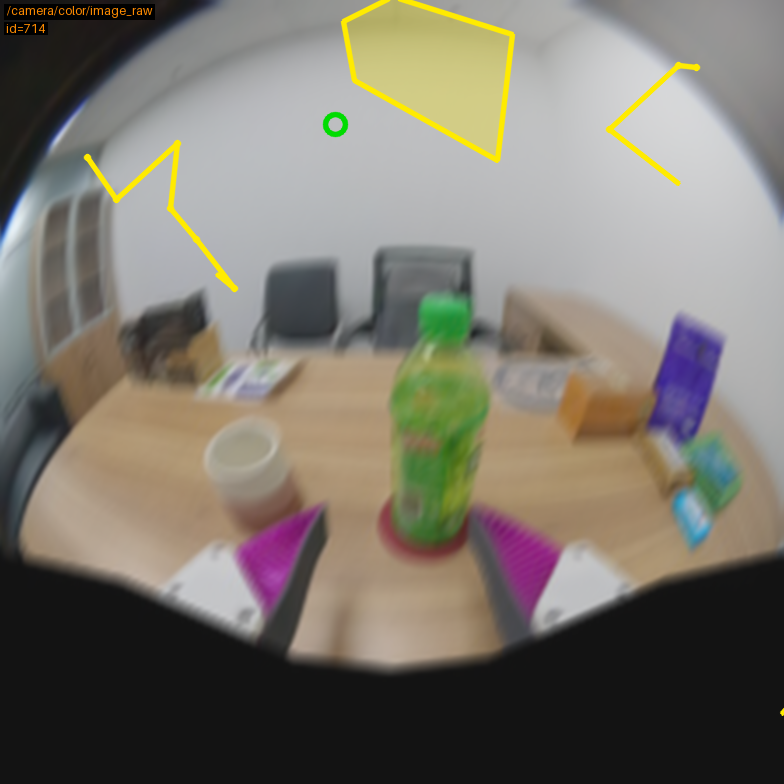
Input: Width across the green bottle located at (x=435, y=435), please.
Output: 54 mm
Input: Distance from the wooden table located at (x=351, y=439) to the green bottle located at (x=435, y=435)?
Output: 221 mm
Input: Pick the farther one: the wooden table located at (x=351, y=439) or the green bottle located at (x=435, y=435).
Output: the wooden table
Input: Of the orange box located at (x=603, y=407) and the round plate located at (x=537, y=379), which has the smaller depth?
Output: the orange box
